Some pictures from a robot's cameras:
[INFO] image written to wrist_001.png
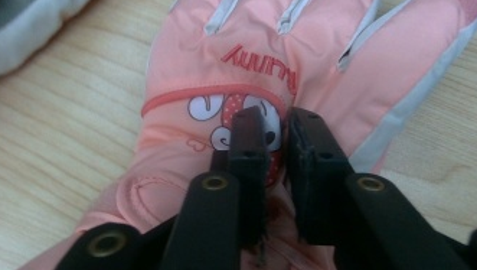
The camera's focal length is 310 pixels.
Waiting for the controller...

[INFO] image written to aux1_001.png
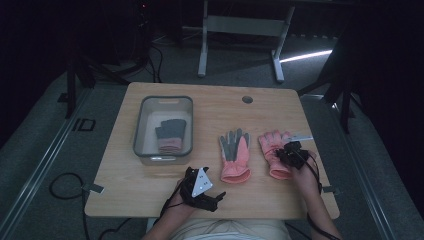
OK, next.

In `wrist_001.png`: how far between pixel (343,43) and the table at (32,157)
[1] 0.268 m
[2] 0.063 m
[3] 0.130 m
3
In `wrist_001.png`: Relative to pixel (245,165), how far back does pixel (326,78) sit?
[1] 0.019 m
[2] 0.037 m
2
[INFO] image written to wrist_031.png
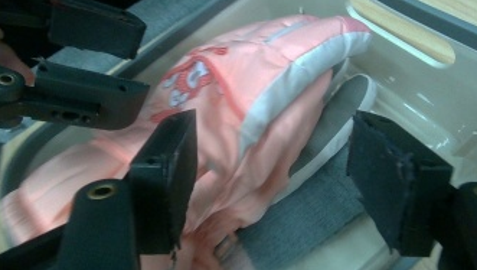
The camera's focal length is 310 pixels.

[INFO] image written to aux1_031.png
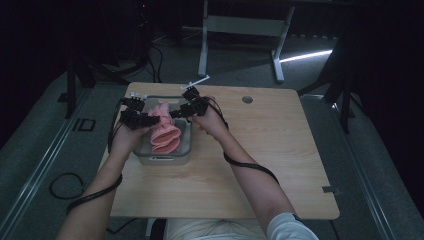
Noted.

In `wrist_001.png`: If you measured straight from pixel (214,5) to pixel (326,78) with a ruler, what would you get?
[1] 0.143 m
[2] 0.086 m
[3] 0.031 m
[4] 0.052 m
4
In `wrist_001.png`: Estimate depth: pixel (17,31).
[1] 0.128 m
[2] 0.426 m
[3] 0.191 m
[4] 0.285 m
1
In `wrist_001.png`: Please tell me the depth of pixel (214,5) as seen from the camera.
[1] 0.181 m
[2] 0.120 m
2
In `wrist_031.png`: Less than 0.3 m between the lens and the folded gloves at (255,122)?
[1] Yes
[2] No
1
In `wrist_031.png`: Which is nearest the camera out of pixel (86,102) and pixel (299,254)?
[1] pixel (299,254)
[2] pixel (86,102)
2
